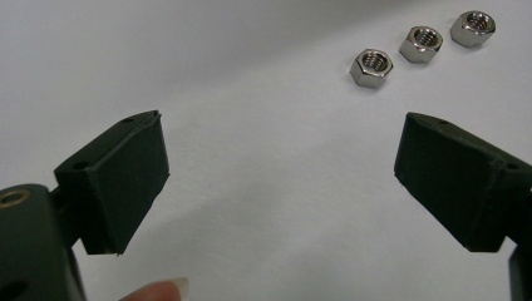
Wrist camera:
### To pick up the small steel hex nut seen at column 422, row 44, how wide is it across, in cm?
I'd say 2.0 cm.

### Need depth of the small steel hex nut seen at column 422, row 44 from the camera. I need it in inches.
Estimated at 7.0 in.

